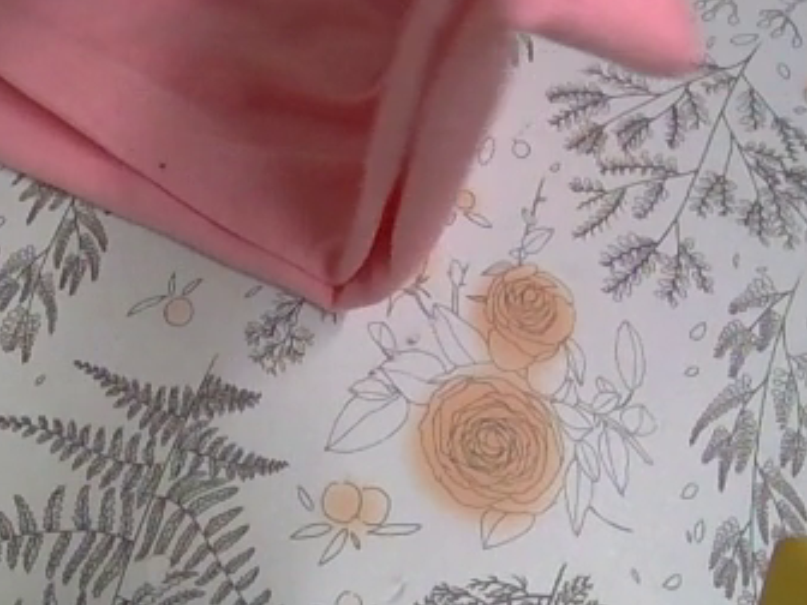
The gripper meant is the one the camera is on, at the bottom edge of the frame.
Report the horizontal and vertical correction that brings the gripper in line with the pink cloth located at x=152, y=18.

Left: 4.2 cm and up: 0.7 cm.

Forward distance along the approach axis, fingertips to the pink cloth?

23.0 cm.

